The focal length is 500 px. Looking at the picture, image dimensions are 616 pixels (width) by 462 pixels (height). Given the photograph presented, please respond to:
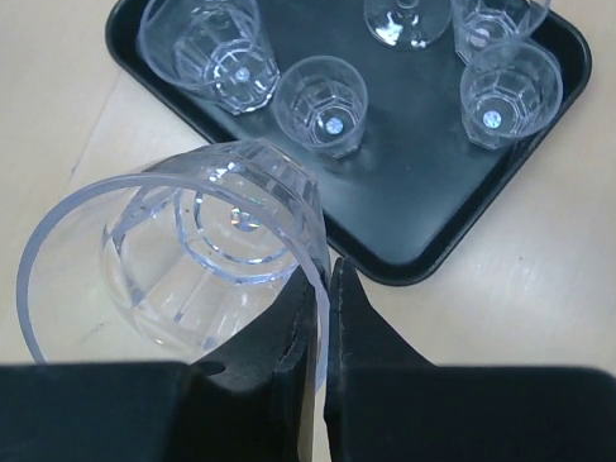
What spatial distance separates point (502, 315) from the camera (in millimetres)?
363

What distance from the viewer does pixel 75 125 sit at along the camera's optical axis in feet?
1.468

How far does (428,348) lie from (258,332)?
0.304 m

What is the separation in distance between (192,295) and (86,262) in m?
0.039

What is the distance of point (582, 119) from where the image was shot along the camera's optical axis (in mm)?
361

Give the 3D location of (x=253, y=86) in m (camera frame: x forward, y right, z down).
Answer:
(0.413, -0.045, -0.119)

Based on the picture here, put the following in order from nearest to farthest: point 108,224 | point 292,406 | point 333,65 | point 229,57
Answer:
point 292,406 → point 108,224 → point 333,65 → point 229,57

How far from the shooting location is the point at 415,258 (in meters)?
0.378

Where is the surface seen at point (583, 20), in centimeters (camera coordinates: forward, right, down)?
(36.5, 21.5, -16.4)

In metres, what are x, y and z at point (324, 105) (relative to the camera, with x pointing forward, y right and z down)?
(0.399, 0.014, -0.101)

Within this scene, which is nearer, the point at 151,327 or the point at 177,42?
the point at 151,327

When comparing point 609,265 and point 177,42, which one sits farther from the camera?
point 177,42

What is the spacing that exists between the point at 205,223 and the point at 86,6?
36.8 centimetres

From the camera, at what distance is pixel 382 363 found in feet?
0.246

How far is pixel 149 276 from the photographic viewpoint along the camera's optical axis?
0.610 feet

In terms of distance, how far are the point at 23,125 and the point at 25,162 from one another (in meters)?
0.034

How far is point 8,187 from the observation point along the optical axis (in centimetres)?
45.6

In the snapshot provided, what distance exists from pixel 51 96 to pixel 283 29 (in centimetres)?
21.8

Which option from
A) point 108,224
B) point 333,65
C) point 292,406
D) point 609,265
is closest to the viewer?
point 292,406

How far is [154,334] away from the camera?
0.600 ft

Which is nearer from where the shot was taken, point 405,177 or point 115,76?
point 405,177

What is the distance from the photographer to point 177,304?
18.9 cm

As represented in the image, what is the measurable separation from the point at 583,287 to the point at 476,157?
4.88 inches
